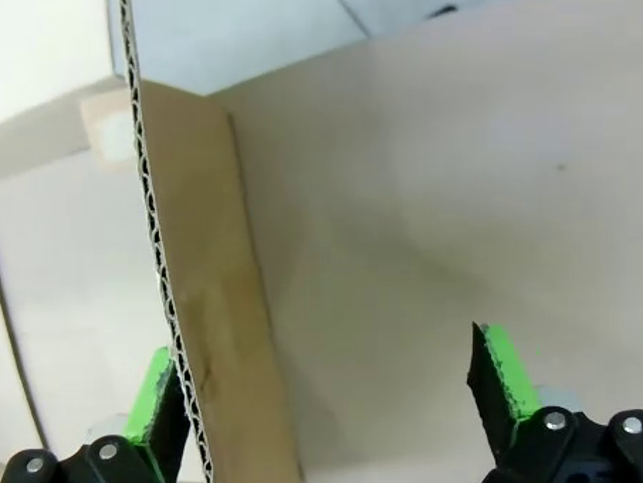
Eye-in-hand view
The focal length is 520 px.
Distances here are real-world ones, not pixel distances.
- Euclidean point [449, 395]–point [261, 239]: 130 mm
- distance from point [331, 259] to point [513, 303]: 95 mm
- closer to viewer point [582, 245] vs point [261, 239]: point [582, 245]
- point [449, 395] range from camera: 254 mm
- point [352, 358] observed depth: 270 mm
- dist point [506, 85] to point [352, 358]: 160 mm
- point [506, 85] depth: 233 mm
